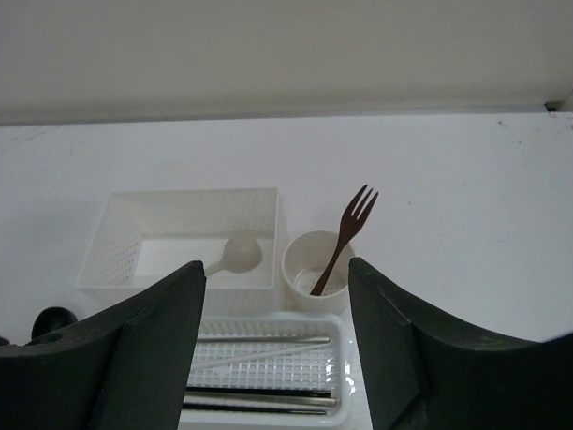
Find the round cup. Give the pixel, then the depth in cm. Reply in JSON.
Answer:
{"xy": [311, 264], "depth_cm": 44.2}

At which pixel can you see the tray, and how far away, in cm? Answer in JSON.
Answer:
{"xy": [332, 365], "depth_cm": 38.8}

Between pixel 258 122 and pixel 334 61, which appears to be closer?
pixel 334 61

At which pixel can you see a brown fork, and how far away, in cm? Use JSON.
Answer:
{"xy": [347, 236], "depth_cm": 37.2}

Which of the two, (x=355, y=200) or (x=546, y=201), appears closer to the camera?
(x=355, y=200)

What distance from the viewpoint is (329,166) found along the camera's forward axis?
544 mm

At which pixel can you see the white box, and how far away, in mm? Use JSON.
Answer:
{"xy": [119, 248], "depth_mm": 442}

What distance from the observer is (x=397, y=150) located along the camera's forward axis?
1.802ft

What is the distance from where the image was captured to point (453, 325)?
7.9cm

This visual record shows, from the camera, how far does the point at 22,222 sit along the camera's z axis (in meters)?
0.54

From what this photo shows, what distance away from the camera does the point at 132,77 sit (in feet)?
1.96

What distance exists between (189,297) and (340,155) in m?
0.46

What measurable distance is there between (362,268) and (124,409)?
81mm

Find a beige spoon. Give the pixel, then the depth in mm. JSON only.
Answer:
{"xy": [236, 253], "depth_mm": 461}

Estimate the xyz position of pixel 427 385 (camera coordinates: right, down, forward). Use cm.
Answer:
(2.5, 3.0, 6.4)

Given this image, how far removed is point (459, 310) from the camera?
1.350 ft

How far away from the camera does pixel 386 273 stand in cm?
44.5

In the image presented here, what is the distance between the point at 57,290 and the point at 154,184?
0.19 m

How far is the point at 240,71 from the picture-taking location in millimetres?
579

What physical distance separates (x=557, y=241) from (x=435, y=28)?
12.56 inches

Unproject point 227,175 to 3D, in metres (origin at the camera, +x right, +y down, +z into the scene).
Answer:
(-0.088, -0.058, 0.552)

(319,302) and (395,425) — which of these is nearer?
(395,425)
